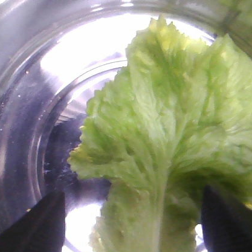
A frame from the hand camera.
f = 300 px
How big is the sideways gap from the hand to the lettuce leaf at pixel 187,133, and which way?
right: 2.3cm

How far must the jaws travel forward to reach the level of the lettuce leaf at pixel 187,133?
1.4cm

